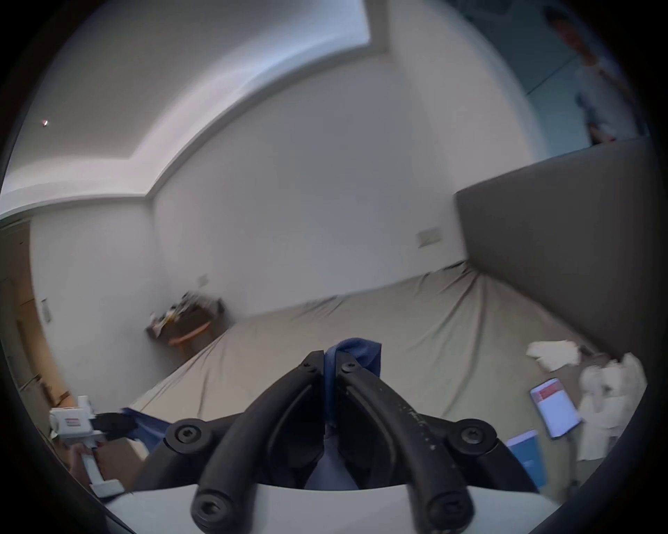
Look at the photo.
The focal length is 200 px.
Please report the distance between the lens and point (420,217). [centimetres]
Maybe 126.9 cm.
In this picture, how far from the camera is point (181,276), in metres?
Estimated at 1.918 m.
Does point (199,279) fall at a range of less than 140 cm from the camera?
No
